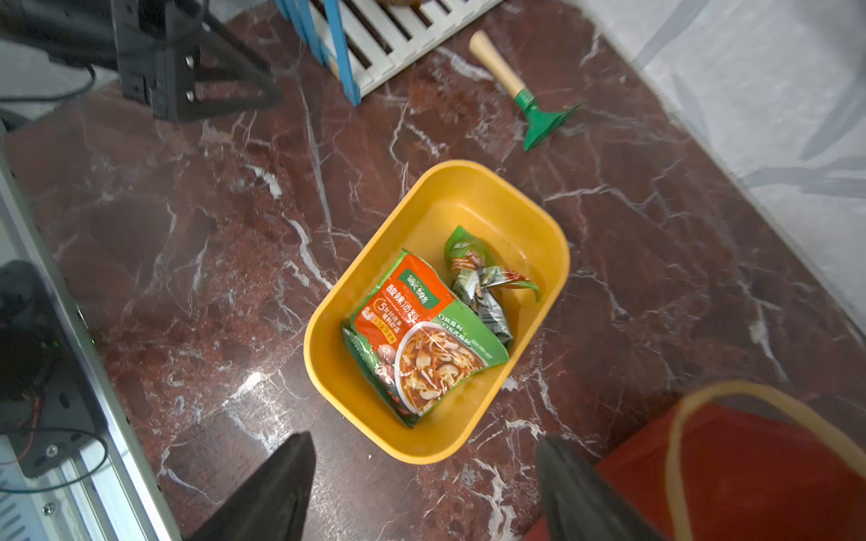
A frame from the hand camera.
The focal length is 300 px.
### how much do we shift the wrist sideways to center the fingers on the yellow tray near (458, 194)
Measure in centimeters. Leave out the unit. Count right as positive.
3.5

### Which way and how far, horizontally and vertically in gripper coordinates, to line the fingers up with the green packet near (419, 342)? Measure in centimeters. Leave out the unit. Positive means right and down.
[-0.6, 10.9]

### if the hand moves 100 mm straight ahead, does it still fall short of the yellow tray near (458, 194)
Yes

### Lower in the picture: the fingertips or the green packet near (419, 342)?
The fingertips

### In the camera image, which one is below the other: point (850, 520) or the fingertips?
Point (850, 520)

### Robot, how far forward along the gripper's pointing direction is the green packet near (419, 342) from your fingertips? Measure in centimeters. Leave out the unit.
18.3

